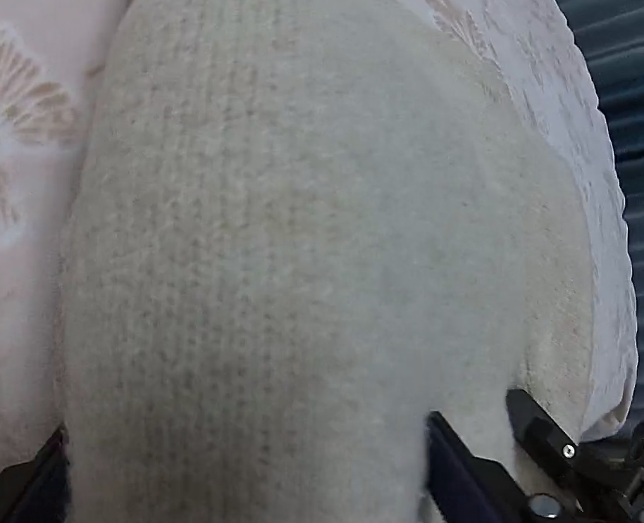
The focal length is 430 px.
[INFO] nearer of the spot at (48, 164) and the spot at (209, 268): the spot at (209, 268)
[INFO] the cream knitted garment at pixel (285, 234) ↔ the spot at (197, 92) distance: 4.0 centimeters
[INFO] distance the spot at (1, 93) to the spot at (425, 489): 17.5 centimeters
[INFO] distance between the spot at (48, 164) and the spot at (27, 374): 6.3 centimeters
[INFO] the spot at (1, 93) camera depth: 10.1 centimeters
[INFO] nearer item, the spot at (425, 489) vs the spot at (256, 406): the spot at (256, 406)
